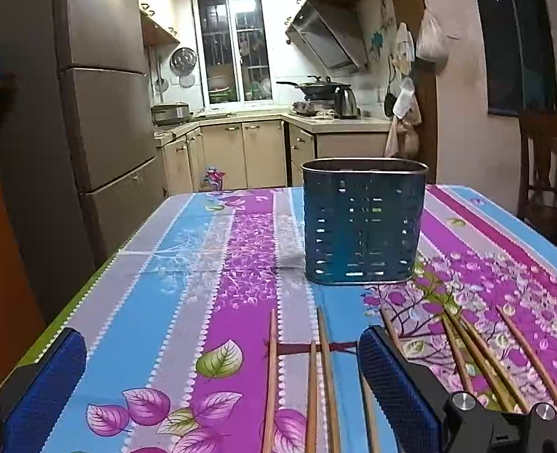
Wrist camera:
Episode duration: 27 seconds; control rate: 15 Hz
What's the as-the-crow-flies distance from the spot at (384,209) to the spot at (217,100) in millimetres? 3467 mm
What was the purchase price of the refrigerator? The price of the refrigerator cannot be determined from the photo.
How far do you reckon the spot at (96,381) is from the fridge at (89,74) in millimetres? 848 mm
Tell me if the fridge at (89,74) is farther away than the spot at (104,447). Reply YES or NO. YES
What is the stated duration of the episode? 27 seconds
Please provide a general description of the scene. The photo shows a table covered with a colourful striped and floral cloth, on which a dark perforated holder stands behind several scattered chopsticks. Parts of a gripper are visible at the lower corners. In the background is a kitchen with cream cabinets, a countertop, a window and a tall refrigerator.
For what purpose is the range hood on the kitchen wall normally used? It is normally used to extract smoke, steam and odours produced during cooking.
